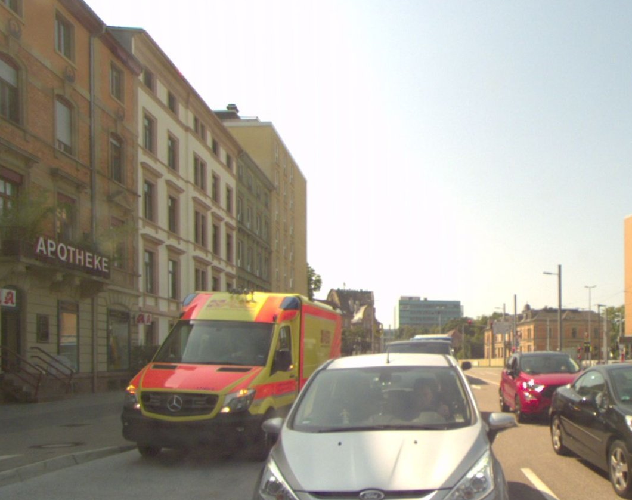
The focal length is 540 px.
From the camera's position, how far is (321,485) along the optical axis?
3.19 m

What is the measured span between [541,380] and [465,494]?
9055 mm

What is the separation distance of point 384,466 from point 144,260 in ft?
87.4

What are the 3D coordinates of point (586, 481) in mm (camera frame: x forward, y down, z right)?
(6093, 2903, 3497)

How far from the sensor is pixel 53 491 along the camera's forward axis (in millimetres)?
6765

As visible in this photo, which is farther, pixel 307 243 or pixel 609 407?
pixel 307 243

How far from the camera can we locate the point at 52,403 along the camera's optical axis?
18689mm

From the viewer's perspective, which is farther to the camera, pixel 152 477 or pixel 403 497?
pixel 152 477

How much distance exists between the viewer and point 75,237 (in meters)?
23.6

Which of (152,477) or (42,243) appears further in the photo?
(42,243)

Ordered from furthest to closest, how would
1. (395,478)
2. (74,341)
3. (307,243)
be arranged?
(307,243) > (74,341) > (395,478)

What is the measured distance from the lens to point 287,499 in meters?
3.15

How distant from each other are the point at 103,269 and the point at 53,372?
4.44m

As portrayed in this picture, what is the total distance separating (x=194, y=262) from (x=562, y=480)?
29496 millimetres

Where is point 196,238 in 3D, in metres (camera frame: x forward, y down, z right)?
(35.18, -0.39, -6.69)

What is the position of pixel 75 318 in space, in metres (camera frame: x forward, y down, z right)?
(23.01, 2.83, -9.03)

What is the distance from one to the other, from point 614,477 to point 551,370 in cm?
776

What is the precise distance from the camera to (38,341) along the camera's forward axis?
2062cm

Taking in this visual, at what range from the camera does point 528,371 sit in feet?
40.7

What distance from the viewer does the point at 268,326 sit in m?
9.00

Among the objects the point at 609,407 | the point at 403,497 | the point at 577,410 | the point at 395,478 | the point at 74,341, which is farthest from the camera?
the point at 74,341

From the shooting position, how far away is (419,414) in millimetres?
4616

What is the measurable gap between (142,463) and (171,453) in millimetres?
1055
